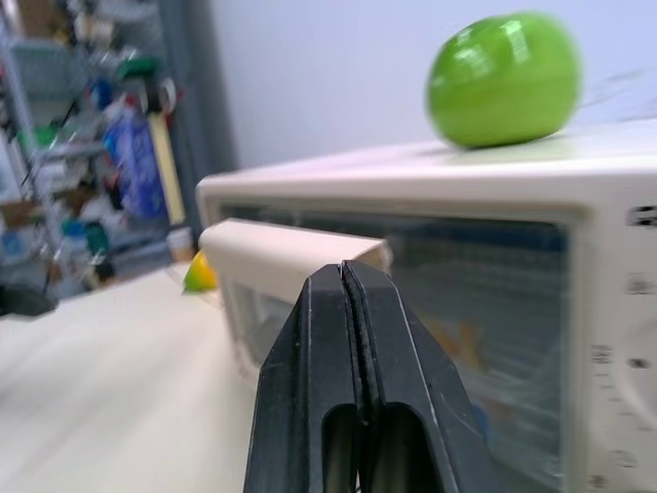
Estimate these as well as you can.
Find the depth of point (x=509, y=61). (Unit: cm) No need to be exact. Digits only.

21

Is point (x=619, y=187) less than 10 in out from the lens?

yes

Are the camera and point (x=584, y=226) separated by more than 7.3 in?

no

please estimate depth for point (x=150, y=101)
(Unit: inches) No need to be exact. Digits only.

41

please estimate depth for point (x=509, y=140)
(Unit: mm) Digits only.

233

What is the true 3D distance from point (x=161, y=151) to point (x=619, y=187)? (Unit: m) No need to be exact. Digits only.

1.16

